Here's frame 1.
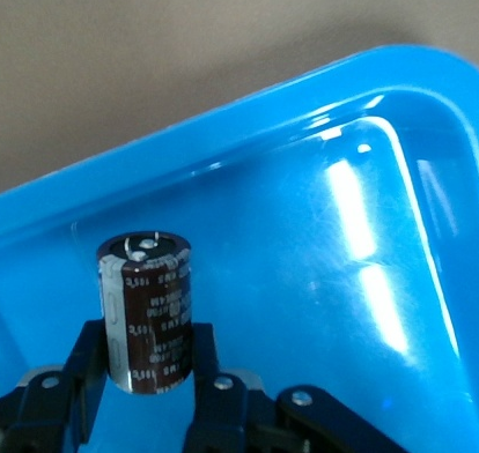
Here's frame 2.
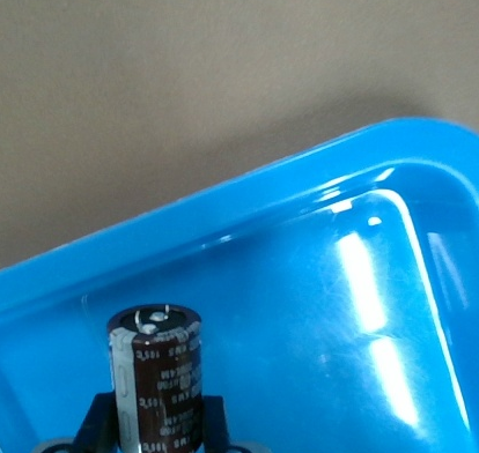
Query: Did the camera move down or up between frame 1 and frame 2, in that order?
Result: up
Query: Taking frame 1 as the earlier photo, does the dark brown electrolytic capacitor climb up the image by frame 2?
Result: no
